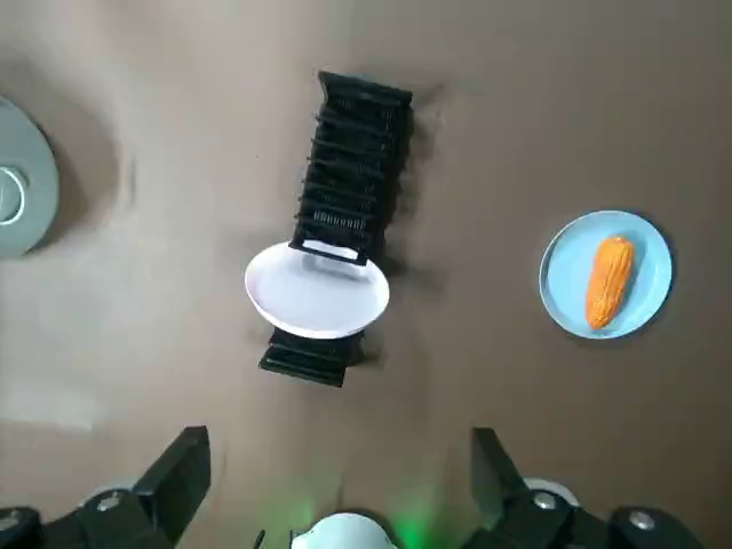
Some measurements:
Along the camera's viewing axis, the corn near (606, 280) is 60.5 cm out.
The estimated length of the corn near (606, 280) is 13.0 cm.
